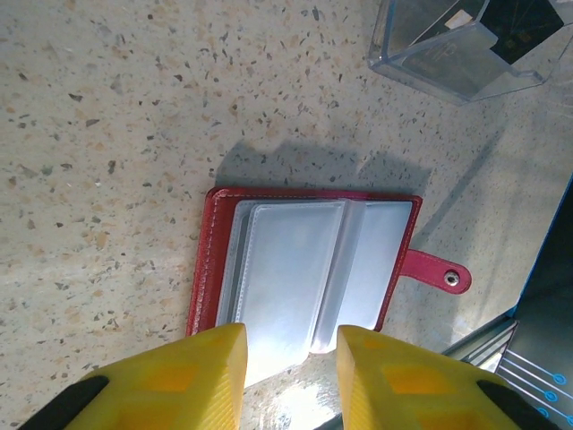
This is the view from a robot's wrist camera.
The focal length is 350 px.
Operator: How far should the end effector advance along its axis to be level with the card holder located at x=304, y=269?
Robot: 7.3 cm.
Operator: What's the sideways correction so the jaws line up with the card holder located at x=304, y=269?
Robot: 0.6 cm to the right.
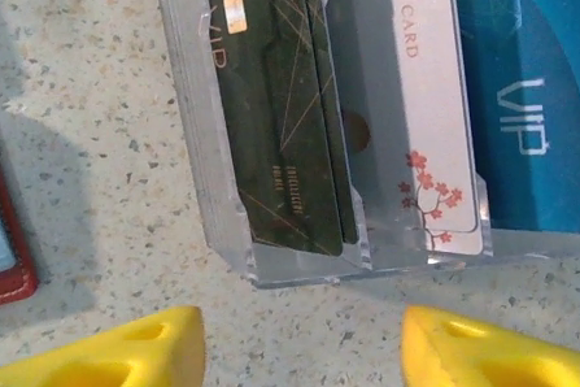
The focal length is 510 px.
Operator: How far should the end effector advance along its axis to be level with the white card located at x=436, y=73?
Robot: 6.0 cm.
Operator: What's the sideways correction so the jaws line up with the matt black card located at x=274, y=112?
Robot: 0.8 cm to the left.
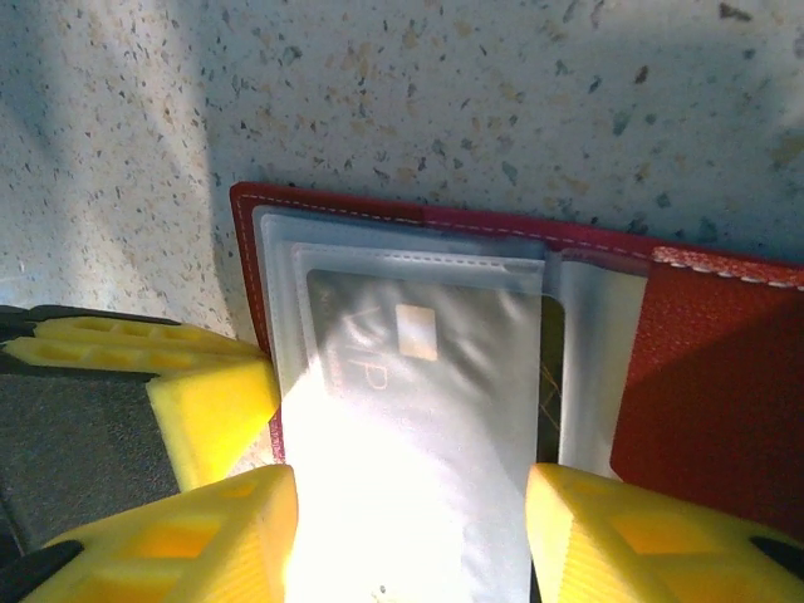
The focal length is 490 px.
Operator: How far should the end effector advance along its axis to be level with the grey credit card located at x=421, y=364?
Robot: 2.6 cm.
